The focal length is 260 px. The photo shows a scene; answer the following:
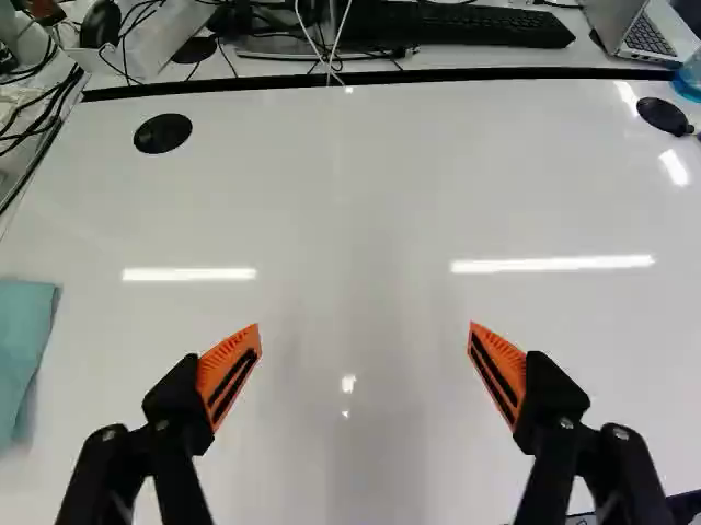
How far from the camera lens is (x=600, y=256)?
30.8 centimetres

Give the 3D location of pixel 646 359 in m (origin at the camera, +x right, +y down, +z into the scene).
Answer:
(0.294, 0.089, 0.258)

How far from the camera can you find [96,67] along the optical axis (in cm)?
44.4

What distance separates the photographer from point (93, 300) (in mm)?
282

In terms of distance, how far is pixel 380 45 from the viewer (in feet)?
1.53

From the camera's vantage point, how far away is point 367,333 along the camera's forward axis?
0.27 m

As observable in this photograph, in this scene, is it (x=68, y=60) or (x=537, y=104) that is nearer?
(x=537, y=104)

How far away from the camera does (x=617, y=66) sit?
46.0cm

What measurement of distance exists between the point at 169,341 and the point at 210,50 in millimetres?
529

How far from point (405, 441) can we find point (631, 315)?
279mm

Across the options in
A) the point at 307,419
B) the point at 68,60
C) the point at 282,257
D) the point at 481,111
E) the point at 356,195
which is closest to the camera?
the point at 307,419

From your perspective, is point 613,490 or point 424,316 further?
point 424,316

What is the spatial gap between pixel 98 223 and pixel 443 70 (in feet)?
1.90

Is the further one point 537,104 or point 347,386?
point 537,104

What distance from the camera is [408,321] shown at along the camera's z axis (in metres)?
0.28

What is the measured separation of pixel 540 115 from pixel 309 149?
1.220ft

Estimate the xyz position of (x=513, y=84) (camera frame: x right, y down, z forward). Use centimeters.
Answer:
(26.6, -32.5, 44.6)

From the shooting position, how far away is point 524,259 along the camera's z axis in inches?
12.08

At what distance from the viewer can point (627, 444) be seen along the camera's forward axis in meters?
0.09

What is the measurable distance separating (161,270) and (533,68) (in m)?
0.67

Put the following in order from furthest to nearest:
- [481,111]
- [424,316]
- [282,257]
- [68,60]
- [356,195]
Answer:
1. [68,60]
2. [481,111]
3. [356,195]
4. [282,257]
5. [424,316]

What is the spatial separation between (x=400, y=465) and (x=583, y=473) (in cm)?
15.4

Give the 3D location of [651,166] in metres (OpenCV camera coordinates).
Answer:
(0.423, -0.153, 0.365)
